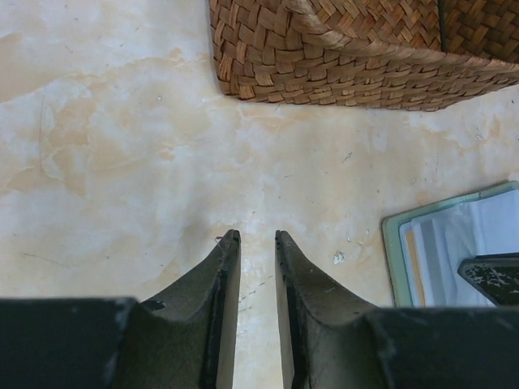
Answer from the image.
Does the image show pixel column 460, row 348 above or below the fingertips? below
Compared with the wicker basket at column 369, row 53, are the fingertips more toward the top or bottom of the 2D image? bottom
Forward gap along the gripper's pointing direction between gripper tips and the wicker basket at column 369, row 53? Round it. ~5 cm
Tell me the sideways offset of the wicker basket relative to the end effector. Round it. 4 cm right
